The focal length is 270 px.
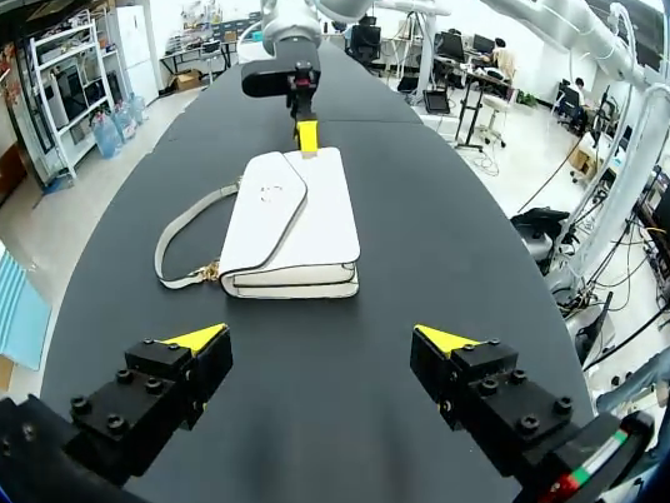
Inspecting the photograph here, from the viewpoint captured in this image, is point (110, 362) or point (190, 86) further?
point (190, 86)

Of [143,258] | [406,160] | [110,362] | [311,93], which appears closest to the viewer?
[110,362]

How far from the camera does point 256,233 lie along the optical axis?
10.02 inches

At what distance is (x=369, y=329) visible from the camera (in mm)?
252

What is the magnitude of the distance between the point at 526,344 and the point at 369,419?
0.653 feet

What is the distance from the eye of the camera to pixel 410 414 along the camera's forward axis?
0.197m

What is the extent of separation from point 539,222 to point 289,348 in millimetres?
1175

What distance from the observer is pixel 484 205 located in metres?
0.385

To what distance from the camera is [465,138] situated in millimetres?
2158

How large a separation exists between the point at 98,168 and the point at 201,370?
11.172ft

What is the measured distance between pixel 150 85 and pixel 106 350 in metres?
5.113

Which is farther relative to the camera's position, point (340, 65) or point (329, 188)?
point (340, 65)

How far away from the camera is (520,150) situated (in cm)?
234.5

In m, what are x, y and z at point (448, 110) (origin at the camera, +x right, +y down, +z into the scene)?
(0.919, -1.100, 1.753)

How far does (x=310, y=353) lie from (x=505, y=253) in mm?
293

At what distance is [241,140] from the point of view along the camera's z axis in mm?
499

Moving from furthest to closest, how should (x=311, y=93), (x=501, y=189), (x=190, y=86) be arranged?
(x=190, y=86) > (x=501, y=189) > (x=311, y=93)

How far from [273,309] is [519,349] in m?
0.279

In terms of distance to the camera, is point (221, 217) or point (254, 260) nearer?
point (254, 260)

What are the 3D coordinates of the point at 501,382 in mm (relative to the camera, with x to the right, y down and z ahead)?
(52, 40, 62)

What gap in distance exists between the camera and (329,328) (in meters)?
0.252

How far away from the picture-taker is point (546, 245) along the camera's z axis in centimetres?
92.3

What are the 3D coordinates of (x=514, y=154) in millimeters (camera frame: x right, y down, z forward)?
(1977, -1018, 2258)
